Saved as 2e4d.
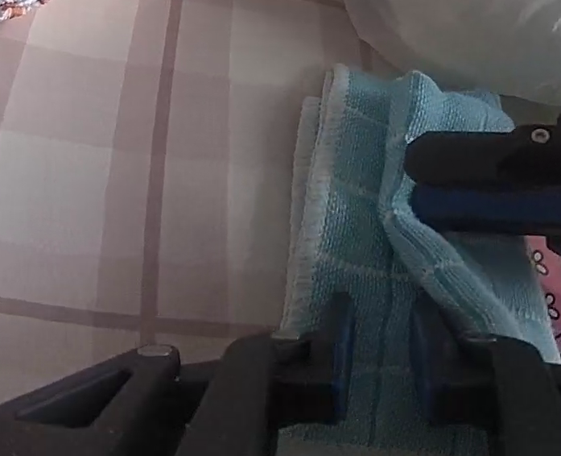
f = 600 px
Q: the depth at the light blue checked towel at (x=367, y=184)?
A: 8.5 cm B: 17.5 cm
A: B
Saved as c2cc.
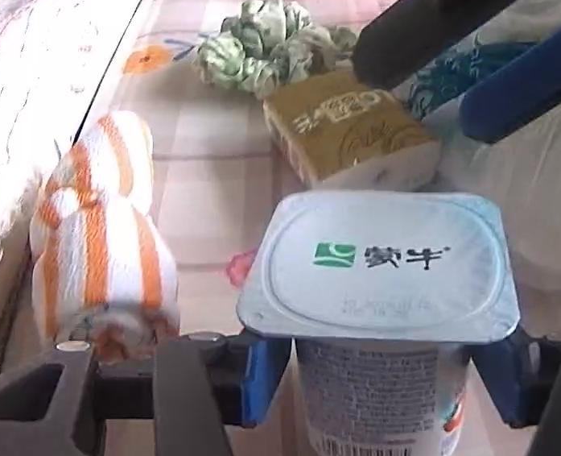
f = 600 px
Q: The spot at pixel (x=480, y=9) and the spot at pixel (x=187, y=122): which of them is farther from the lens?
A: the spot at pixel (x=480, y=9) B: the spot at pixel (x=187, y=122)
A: B
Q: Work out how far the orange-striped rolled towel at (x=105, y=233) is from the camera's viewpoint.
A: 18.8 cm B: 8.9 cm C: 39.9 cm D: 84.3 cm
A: A
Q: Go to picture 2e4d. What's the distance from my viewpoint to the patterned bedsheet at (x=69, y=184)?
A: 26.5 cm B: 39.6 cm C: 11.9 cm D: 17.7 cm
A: D
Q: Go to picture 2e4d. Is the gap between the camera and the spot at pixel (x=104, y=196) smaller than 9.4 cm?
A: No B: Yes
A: A
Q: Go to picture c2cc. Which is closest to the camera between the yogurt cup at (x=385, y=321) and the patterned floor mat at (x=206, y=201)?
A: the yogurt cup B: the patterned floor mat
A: A
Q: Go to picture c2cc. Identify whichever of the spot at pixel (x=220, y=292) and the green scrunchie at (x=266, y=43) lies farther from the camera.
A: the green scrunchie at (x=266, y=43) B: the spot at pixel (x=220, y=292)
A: A
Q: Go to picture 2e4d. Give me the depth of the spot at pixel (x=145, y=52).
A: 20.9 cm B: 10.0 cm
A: A
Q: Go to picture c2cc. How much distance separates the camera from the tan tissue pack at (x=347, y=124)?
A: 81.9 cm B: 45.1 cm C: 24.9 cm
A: C
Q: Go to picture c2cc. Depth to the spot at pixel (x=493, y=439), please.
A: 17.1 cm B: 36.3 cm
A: A
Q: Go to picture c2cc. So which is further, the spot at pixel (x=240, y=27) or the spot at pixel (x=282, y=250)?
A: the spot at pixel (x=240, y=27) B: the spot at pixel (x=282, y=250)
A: A
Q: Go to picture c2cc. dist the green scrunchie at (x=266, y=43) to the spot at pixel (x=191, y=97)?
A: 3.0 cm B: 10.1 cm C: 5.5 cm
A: C
